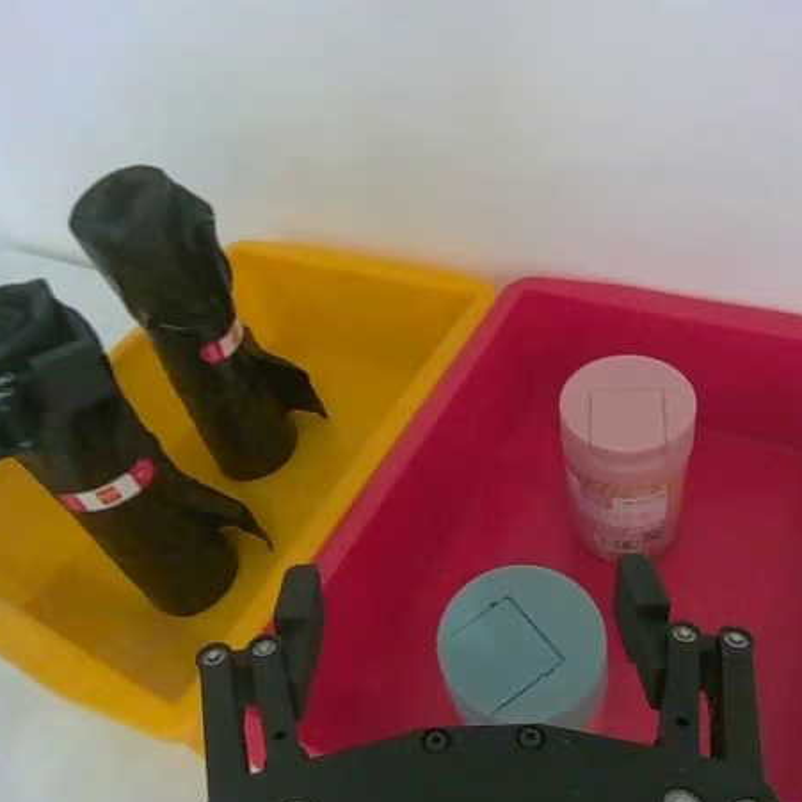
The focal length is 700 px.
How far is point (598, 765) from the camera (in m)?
0.104
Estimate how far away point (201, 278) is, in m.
0.288
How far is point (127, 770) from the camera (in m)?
0.284
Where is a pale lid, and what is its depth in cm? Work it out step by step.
Location: (628, 454)
Edge pixels: (561, 409), (694, 409)
Apparent size = 694 - 561 = 133 px
Actual size ≈ 4.8 cm
Depth = focal length · actual size / apparent size = 700 · 4.8 / 133 = 25.3 cm
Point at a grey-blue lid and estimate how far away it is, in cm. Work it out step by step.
Location: (521, 646)
Edge pixels: (436, 641), (607, 649)
Apparent size = √((607 - 436)² + (649 - 641)²) = 171 px
Actual size ≈ 4.9 cm
Depth = focal length · actual size / apparent size = 700 · 4.9 / 171 = 20.1 cm
